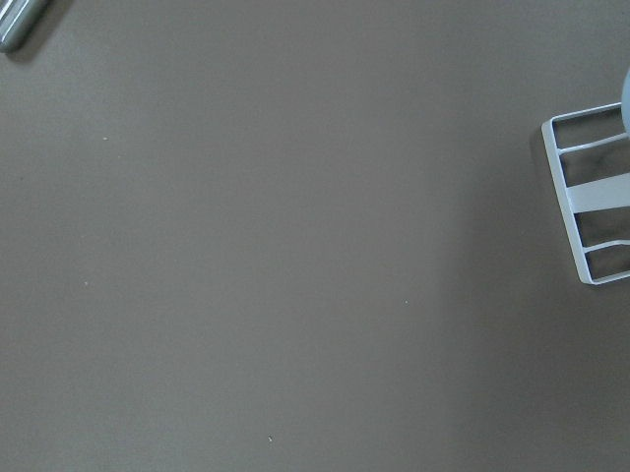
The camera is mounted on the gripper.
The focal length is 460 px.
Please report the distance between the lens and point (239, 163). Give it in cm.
It's about 37.2 cm away.
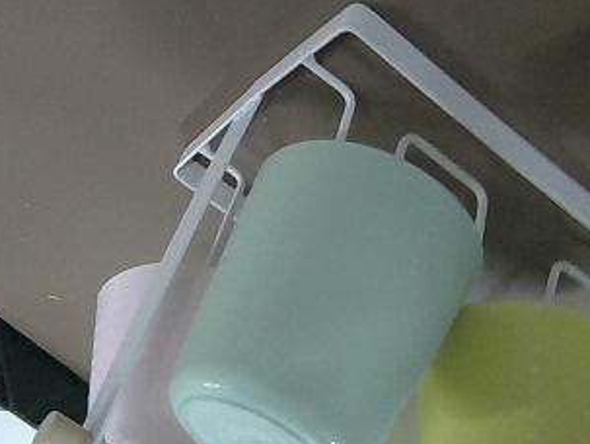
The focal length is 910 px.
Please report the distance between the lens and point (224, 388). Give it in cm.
It's about 24.0 cm away.
